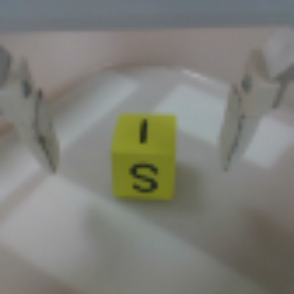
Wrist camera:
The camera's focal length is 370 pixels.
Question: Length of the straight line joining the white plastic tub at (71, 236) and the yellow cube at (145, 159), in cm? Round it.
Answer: 5 cm

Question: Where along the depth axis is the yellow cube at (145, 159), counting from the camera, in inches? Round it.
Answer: 7 in

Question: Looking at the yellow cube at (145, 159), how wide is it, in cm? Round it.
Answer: 3 cm

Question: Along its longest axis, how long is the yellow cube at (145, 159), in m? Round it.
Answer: 0.04 m

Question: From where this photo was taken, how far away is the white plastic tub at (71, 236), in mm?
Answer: 184 mm

